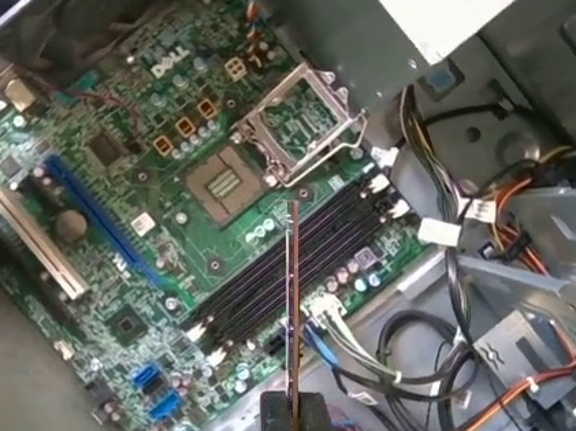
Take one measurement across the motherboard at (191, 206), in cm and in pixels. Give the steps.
Real size ≈ 24.8 cm
Opposite edges: (38, 324), (341, 91)
Size in the image = √((341 - 38)² + (324 - 91)²) = 382 px
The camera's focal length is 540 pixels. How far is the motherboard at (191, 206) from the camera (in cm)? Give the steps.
Distance = focal length × real size / size in the image = 540 × 24.8 / 382 = 35.1 cm
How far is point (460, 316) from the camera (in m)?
0.322
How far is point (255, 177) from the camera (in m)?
0.354
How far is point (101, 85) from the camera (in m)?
0.352
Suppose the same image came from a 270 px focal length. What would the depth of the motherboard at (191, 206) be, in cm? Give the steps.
Distance = focal length × real size / size in the image = 270 × 24.8 / 382 = 17.5 cm
